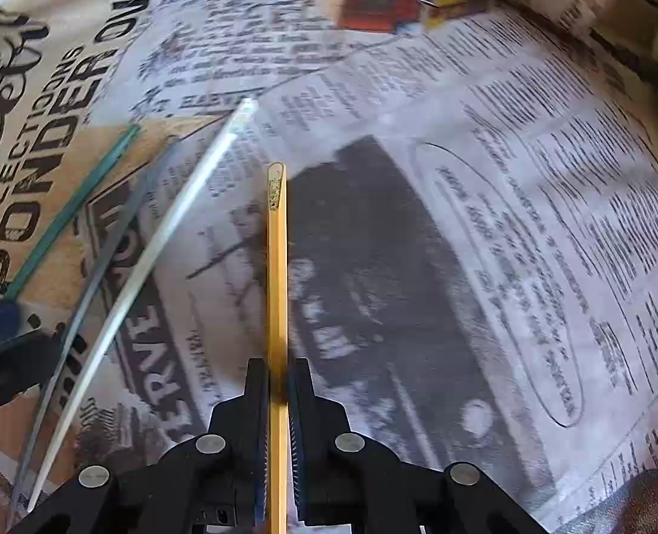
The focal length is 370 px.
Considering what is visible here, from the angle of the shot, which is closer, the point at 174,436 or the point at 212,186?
the point at 174,436

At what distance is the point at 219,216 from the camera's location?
15.0cm

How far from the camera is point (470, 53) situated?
17.8 centimetres

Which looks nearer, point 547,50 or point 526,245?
point 526,245

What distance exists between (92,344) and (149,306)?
3.4 centimetres

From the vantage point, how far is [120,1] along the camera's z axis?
0.222 meters

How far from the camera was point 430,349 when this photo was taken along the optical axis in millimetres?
129

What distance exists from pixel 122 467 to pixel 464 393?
13.7cm

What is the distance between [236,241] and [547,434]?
14.7 centimetres

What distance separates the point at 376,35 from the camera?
18.5 centimetres

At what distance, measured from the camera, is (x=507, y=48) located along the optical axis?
0.589 feet

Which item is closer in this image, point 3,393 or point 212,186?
point 3,393

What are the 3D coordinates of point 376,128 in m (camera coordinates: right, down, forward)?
(0.023, -0.062, 0.160)

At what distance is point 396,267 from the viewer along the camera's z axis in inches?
5.42

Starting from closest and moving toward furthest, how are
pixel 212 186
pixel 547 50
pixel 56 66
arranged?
pixel 212 186
pixel 547 50
pixel 56 66

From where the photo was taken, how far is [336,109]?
16.5cm

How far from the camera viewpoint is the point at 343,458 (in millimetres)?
73

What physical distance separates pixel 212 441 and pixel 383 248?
9.3 centimetres

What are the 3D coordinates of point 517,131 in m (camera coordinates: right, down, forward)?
(0.095, -0.066, 0.157)

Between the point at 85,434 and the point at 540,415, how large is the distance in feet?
0.612

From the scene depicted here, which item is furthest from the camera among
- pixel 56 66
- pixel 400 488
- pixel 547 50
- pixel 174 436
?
pixel 56 66

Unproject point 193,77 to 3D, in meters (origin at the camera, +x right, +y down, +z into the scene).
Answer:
(-0.074, -0.111, 0.183)
